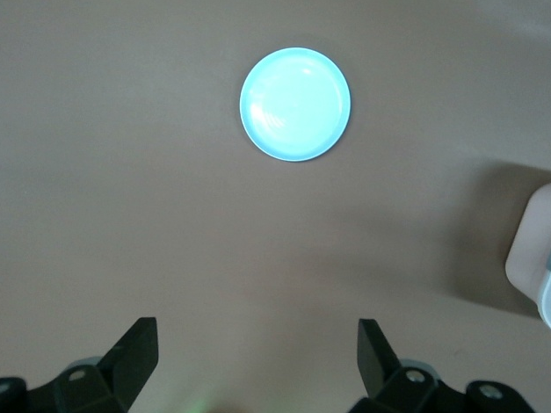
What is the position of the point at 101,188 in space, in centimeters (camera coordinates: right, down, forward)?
(-32.8, -3.4, 64.3)

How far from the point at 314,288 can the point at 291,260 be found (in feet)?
0.228

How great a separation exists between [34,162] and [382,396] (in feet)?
2.458

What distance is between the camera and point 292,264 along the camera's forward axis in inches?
25.00

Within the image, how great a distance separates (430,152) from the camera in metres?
0.583

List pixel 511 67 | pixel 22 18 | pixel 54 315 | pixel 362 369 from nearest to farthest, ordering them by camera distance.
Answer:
pixel 362 369
pixel 511 67
pixel 22 18
pixel 54 315

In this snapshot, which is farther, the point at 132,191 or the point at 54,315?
the point at 54,315

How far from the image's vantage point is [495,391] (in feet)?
0.309

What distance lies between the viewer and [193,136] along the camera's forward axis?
613 millimetres

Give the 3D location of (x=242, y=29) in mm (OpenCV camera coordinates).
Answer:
(-55, -301, 578)

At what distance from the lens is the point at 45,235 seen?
668mm

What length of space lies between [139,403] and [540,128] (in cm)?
92.5

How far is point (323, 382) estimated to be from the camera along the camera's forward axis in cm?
66.7

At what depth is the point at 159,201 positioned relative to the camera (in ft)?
2.090

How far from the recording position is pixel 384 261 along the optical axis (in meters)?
0.620

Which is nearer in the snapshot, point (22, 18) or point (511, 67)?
point (511, 67)

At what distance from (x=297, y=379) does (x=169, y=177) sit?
465 millimetres

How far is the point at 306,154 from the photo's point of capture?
1.937ft

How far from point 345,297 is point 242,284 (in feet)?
0.647

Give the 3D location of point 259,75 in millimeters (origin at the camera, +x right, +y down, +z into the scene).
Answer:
(-27, -222, 577)

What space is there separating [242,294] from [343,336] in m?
0.210

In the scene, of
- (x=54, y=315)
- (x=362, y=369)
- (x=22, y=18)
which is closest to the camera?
(x=362, y=369)

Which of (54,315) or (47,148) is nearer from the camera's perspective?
(47,148)
